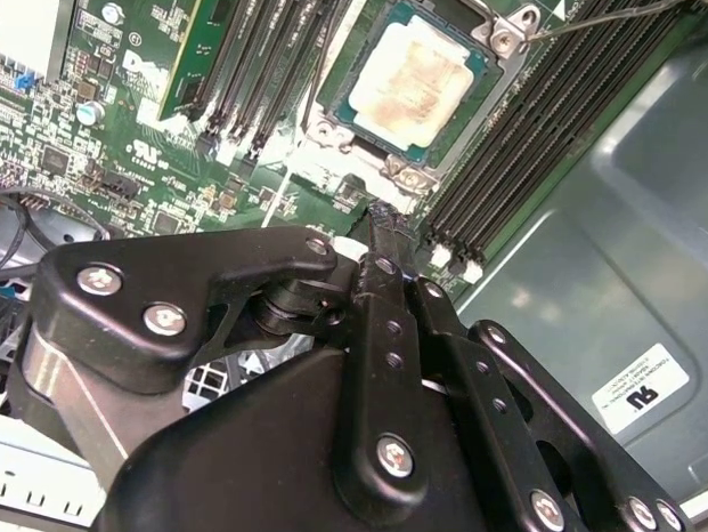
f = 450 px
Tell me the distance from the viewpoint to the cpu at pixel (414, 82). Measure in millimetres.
189
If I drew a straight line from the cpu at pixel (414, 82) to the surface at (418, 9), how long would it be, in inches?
1.1
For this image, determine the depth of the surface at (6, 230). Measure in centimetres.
24.4
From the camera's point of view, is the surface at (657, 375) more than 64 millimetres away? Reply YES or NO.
YES
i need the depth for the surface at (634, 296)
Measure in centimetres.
16.3
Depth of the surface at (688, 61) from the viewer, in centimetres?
18.8
